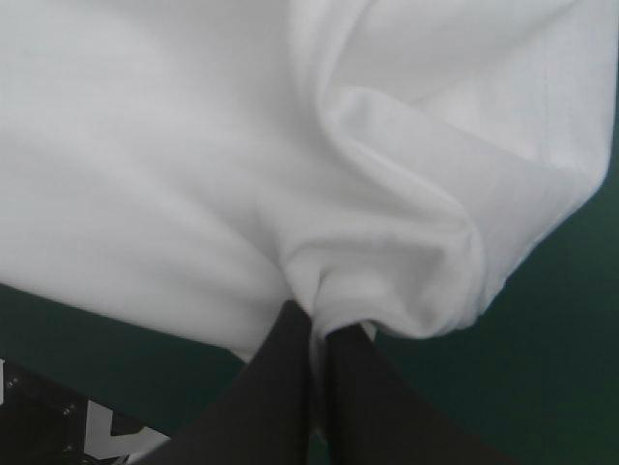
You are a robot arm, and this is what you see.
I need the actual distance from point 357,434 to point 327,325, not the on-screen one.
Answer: 38 mm.
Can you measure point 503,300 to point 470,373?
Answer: 32 mm.
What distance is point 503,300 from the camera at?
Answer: 167 mm.
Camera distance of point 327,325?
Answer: 104 mm.
